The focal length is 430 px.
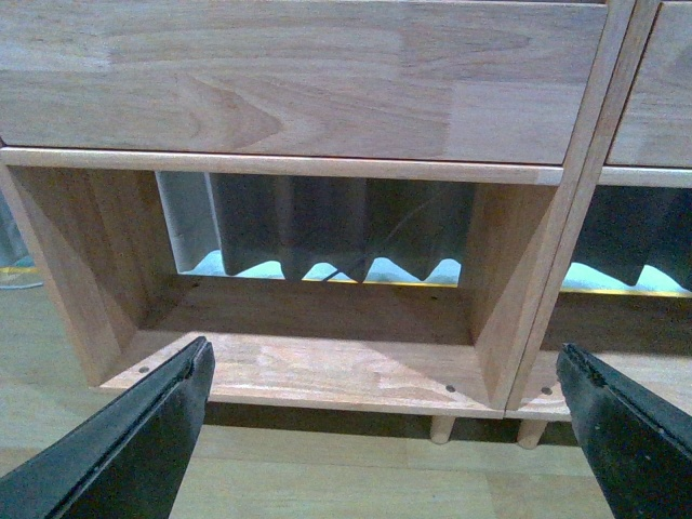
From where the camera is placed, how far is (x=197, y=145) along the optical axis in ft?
1.330

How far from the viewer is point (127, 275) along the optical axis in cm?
65.6

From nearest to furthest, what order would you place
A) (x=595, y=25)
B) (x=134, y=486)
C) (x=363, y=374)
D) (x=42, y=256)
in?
(x=134, y=486) < (x=595, y=25) < (x=42, y=256) < (x=363, y=374)

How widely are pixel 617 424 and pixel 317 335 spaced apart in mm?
648

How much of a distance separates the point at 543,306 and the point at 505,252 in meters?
0.083

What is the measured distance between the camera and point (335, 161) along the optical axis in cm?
40.5

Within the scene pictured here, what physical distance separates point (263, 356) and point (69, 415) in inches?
14.94

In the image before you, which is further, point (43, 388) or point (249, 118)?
point (43, 388)

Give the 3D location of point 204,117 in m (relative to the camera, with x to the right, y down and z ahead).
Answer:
(-0.128, -0.135, 0.390)

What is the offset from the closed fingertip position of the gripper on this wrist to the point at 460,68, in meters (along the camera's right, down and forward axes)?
(0.087, -0.186, 0.257)

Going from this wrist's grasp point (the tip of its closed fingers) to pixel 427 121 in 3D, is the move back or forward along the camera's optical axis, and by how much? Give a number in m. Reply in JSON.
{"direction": "forward", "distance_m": 0.278}

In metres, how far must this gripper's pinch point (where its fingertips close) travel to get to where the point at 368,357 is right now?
0.588

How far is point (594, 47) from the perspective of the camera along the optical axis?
34.6 centimetres

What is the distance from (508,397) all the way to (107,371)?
1.853 ft

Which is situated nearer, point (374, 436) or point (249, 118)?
point (249, 118)

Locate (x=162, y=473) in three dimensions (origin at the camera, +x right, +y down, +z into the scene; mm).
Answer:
(-34, 39, 80)

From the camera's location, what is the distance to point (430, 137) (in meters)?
0.388

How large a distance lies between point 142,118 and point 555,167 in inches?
15.16

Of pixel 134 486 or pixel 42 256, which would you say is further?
pixel 42 256

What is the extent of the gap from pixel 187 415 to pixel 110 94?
0.393 metres

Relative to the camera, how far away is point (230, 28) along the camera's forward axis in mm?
352

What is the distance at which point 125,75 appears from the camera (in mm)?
377

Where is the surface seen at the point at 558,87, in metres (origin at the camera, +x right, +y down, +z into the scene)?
(0.181, -0.152, 0.363)

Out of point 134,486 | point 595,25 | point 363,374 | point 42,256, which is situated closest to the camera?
point 134,486

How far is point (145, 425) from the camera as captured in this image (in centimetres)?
7.3

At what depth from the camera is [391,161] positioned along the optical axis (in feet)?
1.315

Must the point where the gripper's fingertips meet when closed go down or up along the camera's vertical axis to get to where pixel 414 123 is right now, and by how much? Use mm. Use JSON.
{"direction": "up", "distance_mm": 147}
